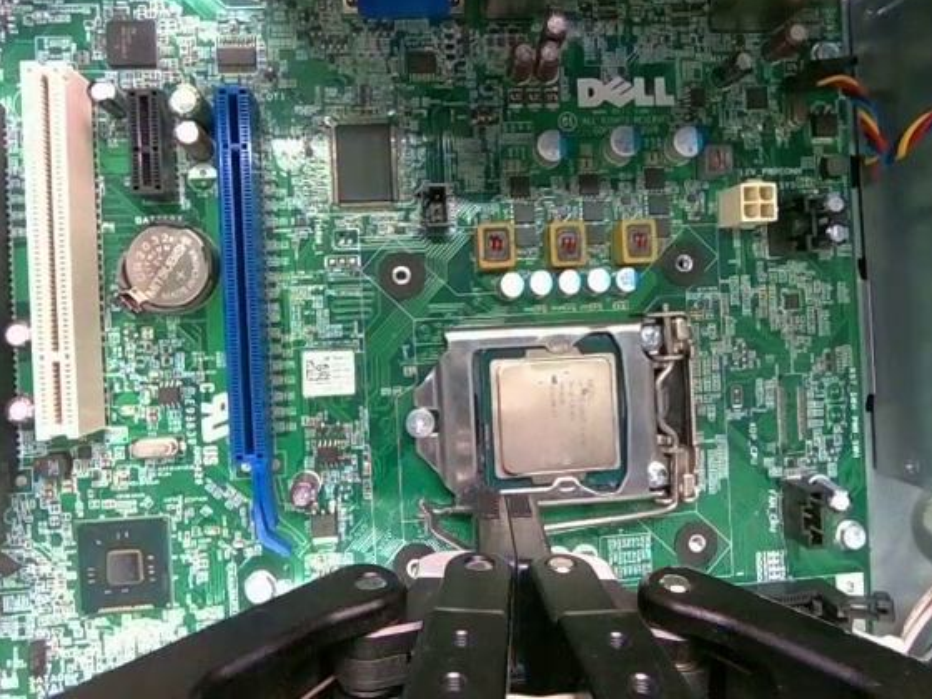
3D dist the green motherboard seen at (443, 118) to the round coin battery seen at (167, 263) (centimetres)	7.8
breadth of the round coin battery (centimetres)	2.3
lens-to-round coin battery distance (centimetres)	15.9
